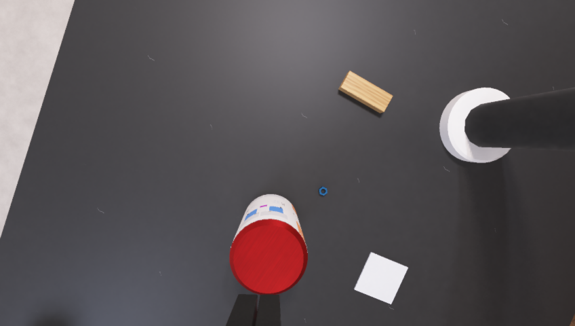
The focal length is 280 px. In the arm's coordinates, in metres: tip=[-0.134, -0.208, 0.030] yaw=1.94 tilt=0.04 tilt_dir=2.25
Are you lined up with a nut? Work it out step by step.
Nut: at (325, 191)
Spot straight below the gripper: (267, 223)
Offset right in the image ≈ 0.069 m
Offset up in the image ≈ 0.007 m
Image right, in the arm's axes = (cos(yaw), sin(yaw)) = (cos(1.94), sin(1.94)) = (-0.361, 0.933)
Image up, in the arm's axes = (-sin(yaw), cos(yaw)) = (-0.933, -0.361)
Move = offset right * image right + offset up * image up = 0.069 * (-0.361, 0.933) + 0.007 * (-0.933, -0.361) = (-0.031, 0.062) m
Target = tip + move = (-0.134, -0.208) + (-0.031, 0.062) = (-0.165, -0.146) m
Length of the move = sqrt((-0.031)^2 + 0.062^2) = 0.069 m
Lined up (within 0.02 m)? 0.069 >= 0.02, so no
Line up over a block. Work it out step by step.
Block: at (365, 92)
Spot straight below the gripper: (267, 223)
Offset right in the image ≈ 0.113 m
Offset up in the image ≈ 0.127 m
Image right, in the arm's axes = (cos(yaw), sin(yaw)) = (cos(1.94), sin(1.94)) = (-0.361, 0.933)
Image up, in the arm's axes = (-sin(yaw), cos(yaw)) = (-0.933, -0.361)
Move = offset right * image right + offset up * image up = 0.113 * (-0.361, 0.933) + 0.127 * (-0.933, -0.361) = (-0.159, 0.060) m
Target = tip + move = (-0.134, -0.208) + (-0.159, 0.060) = (-0.293, -0.148) m
Length of the move = sqrt((-0.159)^2 + 0.060^2) = 0.170 m
Lined up already (within 0.02 m)? 0.170 >= 0.02, so no
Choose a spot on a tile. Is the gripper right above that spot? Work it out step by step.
Tile: at (380, 278)
Spot straight below the gripper: (267, 223)
Offset right in the image ≈ 0.144 m
Offset up in the image ≈ -0.106 m
Image right, in the arm's axes = (cos(yaw), sin(yaw)) = (cos(1.94), sin(1.94)) = (-0.361, 0.933)
Image up, in the arm's axes = (-sin(yaw), cos(yaw)) = (-0.933, -0.361)
Move = offset right * image right + offset up * image up = 0.144 * (-0.361, 0.933) + (-0.106) * (-0.933, -0.361) = (0.047, 0.173) m
Target = tip + move = (-0.134, -0.208) + (0.047, 0.173) = (-0.087, -0.035) m
Length of the move = sqrt(0.047^2 + 0.173^2) = 0.179 m
Lined up (within 0.02 m)? 0.179 >= 0.02, so no
